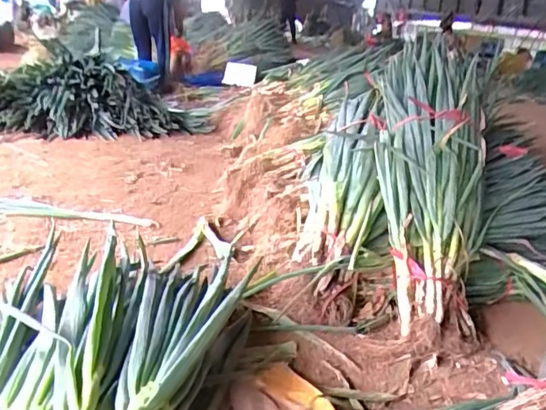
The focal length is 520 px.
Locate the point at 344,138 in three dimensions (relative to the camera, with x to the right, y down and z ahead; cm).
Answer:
(21.4, -19.7, 154.0)

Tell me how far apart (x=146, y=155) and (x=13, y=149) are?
2.016 feet

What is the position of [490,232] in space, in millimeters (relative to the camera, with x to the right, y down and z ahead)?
(608, 76, 1445)

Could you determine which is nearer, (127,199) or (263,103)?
(127,199)

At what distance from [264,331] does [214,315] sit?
28.1 cm

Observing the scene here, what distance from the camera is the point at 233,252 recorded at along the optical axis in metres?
1.64

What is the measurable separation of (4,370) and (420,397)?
32.84 inches

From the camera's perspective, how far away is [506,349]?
1.33m

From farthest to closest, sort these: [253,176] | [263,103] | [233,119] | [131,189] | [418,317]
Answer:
[233,119] > [263,103] > [131,189] > [253,176] > [418,317]

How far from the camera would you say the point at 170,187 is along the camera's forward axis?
2093 mm

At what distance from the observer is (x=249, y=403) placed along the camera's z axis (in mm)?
1029

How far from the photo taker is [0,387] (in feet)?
3.02

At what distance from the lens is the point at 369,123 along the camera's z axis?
5.022ft

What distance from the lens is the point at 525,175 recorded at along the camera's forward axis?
153.1 cm

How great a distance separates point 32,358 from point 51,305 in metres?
0.20

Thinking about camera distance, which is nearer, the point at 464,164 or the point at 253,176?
the point at 464,164

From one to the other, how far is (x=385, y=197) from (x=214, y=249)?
571mm

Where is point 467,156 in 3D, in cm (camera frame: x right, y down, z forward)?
(51.7, -12.9, 137.2)

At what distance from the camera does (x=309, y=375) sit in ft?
3.79

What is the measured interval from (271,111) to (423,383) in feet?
5.19

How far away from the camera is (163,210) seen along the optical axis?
75.95 inches

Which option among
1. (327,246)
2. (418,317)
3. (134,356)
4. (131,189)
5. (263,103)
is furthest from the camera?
(263,103)
